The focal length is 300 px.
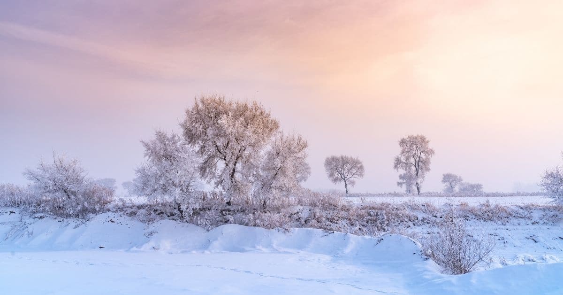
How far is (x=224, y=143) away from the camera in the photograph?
23672 millimetres

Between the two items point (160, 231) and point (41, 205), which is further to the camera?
point (41, 205)

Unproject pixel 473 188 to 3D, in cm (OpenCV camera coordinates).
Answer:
(4881, 1045, 7738)

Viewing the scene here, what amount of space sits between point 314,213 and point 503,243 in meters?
11.9

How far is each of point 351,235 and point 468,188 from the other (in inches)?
2930

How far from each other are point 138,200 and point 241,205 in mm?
10347

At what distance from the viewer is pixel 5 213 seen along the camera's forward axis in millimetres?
22703

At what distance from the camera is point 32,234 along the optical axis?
20.4 m

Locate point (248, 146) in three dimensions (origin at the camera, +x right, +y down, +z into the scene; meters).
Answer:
(-2.51, -0.05, 23.38)

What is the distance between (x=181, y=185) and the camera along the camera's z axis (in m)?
21.0

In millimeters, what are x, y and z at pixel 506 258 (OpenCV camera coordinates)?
(11228, 5514, 15164)

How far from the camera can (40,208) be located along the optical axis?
22938 millimetres

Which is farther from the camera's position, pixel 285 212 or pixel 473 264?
pixel 285 212

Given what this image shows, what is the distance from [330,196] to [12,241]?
22499mm

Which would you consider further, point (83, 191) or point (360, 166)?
point (360, 166)

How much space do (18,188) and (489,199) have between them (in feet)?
146

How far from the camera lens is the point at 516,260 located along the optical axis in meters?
14.5

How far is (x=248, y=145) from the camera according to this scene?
76.5ft

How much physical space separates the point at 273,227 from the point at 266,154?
18.7ft

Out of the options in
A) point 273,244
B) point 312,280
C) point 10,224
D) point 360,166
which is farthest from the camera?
point 360,166

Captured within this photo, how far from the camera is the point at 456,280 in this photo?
9000 millimetres

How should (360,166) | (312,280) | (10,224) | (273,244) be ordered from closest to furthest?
(312,280) → (273,244) → (10,224) → (360,166)

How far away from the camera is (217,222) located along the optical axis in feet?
68.8
